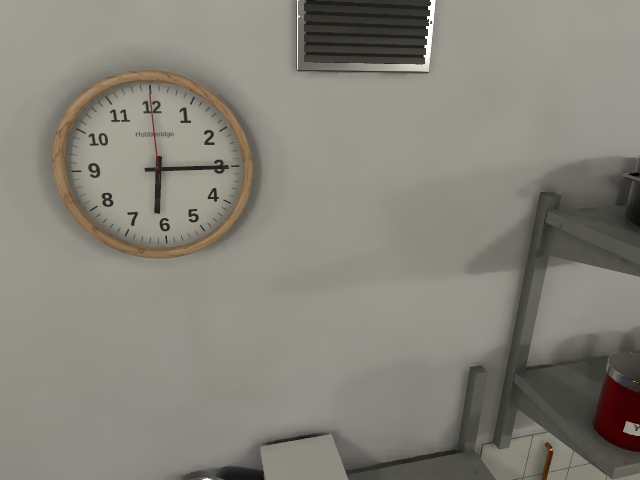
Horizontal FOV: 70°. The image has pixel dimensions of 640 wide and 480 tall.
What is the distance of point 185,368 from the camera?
2.989ft

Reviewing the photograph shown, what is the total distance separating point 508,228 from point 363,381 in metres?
0.459

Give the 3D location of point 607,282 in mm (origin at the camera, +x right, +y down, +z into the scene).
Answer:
(689, 102, 1106)

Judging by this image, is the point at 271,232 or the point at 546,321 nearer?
the point at 271,232

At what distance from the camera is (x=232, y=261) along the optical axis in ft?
2.811

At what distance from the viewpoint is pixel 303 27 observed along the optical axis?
739mm

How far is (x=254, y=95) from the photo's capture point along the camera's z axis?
0.764 meters

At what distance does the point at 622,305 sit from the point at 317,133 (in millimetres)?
897

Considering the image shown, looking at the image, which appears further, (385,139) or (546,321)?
(546,321)

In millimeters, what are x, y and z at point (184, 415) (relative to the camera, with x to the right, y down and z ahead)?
(-279, 361, 949)

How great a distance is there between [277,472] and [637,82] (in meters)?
1.073

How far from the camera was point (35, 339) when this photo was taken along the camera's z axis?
0.818 meters

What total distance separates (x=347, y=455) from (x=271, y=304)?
45.9 centimetres

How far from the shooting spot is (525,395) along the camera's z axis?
3.543ft

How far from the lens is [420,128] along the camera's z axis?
855 millimetres

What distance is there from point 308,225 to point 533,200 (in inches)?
19.13

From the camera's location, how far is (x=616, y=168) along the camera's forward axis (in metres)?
0.995

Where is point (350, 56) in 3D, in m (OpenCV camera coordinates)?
(0.051, -0.307, 0.771)

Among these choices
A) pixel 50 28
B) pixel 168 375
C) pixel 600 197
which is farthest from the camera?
pixel 600 197

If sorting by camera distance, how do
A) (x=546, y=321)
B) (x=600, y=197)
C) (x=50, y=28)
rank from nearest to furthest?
(x=50, y=28)
(x=600, y=197)
(x=546, y=321)

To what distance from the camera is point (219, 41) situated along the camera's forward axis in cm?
72.4

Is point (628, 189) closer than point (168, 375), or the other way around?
point (168, 375)

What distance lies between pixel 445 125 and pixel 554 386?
646 mm
